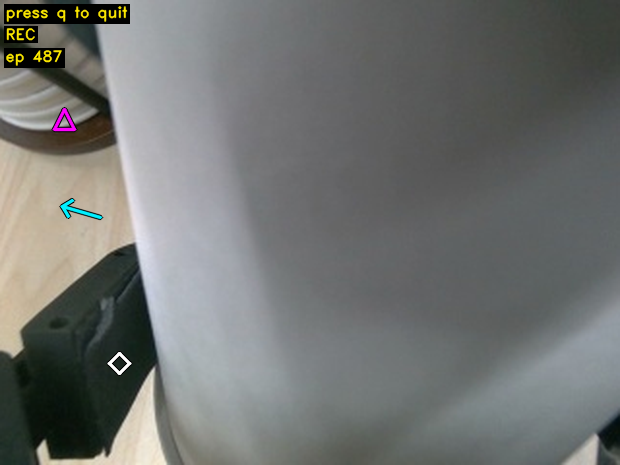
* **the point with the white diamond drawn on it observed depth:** 7 cm.
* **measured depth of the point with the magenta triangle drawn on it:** 17 cm.
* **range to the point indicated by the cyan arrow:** 19 cm.
